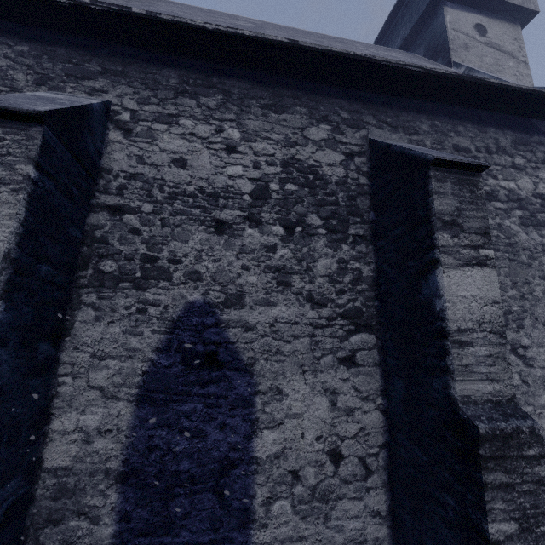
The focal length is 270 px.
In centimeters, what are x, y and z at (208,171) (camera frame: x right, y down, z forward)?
(-85, -133, 359)

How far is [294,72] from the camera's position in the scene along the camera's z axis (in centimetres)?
416

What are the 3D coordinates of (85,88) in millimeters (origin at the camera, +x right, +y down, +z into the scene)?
(-2426, -2393, 3537)

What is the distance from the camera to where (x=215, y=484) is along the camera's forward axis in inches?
111

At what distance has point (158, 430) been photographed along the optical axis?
9.31 ft

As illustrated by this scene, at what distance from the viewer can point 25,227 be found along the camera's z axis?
2.24m

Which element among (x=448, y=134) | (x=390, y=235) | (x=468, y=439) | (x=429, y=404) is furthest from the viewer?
(x=448, y=134)

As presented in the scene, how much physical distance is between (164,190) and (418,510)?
14.7 feet

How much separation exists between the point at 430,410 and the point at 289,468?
160 cm

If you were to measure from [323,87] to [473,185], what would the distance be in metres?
2.72

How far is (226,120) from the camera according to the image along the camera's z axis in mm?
3809

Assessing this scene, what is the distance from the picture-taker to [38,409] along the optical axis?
2.59 metres

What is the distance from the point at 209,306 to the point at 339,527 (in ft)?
9.12

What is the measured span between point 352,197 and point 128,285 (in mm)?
3136

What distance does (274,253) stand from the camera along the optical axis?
11.5ft

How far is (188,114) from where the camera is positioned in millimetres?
3721

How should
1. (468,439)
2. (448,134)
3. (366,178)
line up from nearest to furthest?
(468,439)
(366,178)
(448,134)

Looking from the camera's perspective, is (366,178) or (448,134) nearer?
(366,178)

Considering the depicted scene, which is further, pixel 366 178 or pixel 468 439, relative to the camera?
pixel 366 178

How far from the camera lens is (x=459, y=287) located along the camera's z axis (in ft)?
8.55

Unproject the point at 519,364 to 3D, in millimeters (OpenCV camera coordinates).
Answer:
(3436, 1272, 3785)

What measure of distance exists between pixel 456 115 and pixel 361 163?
218 cm

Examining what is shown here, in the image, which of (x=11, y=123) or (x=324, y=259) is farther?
(x=324, y=259)
